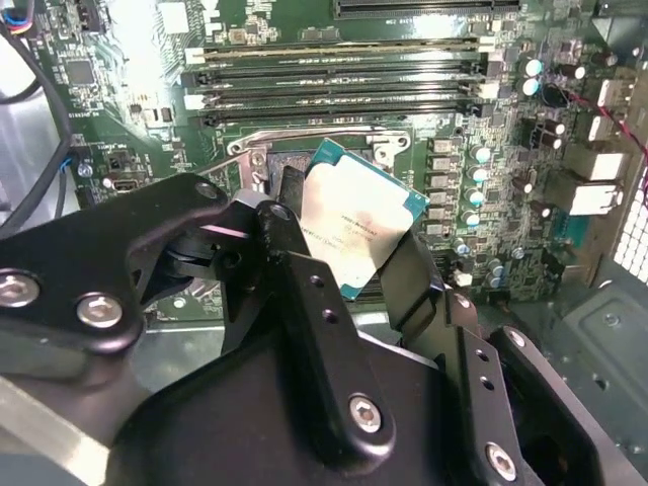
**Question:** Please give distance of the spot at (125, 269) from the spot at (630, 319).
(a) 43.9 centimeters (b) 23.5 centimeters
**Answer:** b

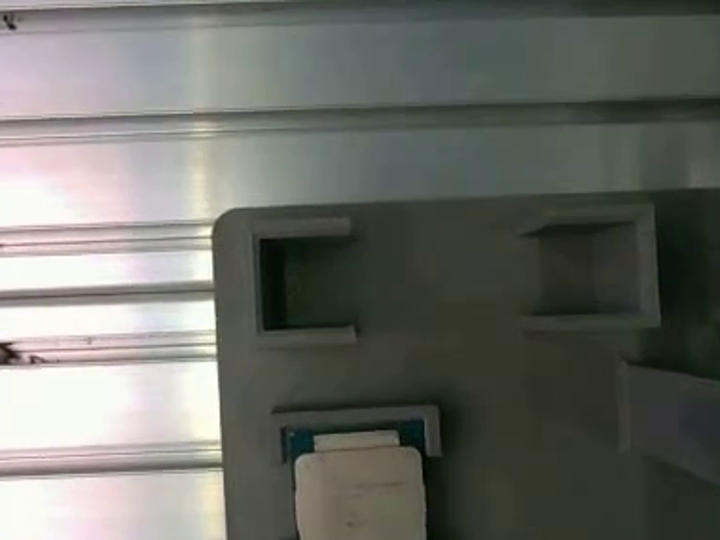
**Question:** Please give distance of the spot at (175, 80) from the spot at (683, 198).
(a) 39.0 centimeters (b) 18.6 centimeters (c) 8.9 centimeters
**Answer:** b

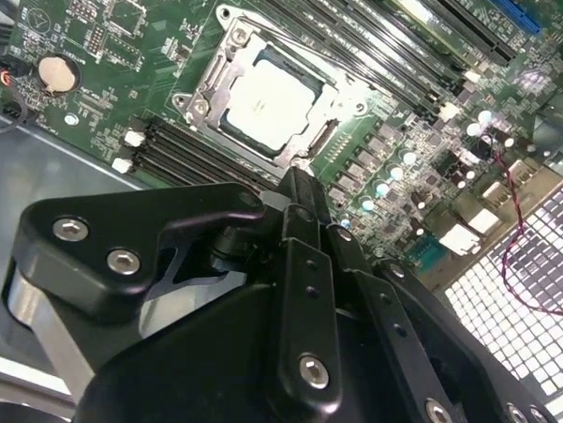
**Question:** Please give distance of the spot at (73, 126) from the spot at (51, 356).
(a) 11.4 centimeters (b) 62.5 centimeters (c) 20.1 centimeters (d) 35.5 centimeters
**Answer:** c

